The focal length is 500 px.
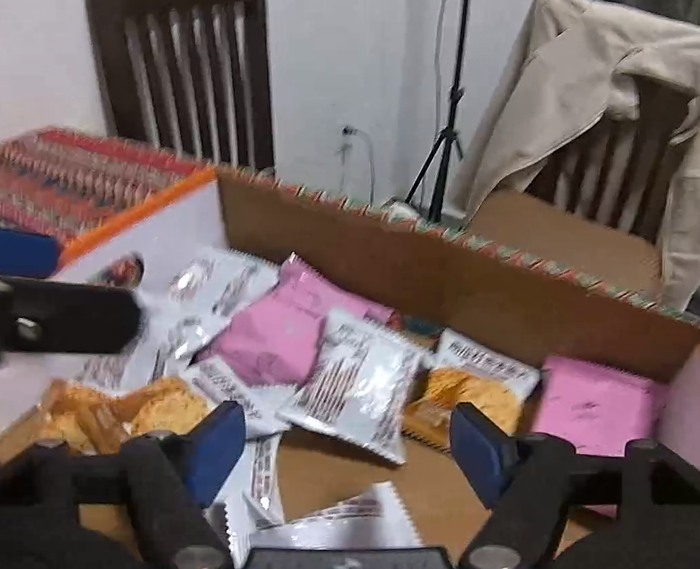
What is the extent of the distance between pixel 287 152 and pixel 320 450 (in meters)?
1.095

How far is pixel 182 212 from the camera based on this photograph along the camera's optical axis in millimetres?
308

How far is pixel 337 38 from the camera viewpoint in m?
1.240

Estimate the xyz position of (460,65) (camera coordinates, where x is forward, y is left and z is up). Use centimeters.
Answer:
(134.7, -32.0, 63.7)

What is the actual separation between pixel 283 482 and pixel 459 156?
146.9 cm

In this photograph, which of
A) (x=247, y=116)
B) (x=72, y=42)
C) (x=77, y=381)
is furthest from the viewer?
(x=247, y=116)

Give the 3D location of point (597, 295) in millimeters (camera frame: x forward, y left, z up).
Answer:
(239, -128, -5)

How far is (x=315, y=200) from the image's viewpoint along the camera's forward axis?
0.990 feet

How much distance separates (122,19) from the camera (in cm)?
63.2

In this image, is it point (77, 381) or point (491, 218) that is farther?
point (491, 218)

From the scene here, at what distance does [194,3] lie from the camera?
763mm

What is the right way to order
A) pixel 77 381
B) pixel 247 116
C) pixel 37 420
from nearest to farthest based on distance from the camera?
pixel 37 420, pixel 77 381, pixel 247 116

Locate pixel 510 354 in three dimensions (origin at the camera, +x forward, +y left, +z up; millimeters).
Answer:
(279, -93, -40)

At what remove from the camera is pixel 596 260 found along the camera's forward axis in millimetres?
813

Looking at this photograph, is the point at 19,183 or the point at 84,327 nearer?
the point at 84,327

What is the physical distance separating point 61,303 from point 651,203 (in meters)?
1.013

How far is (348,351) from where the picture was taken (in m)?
0.239

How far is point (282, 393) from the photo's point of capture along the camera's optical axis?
23.3 centimetres

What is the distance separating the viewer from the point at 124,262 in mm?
276

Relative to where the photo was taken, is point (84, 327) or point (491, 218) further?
point (491, 218)

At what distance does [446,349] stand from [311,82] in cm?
110.1

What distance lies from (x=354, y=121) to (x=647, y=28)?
36.61 inches

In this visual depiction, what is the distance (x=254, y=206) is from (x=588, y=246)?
721mm
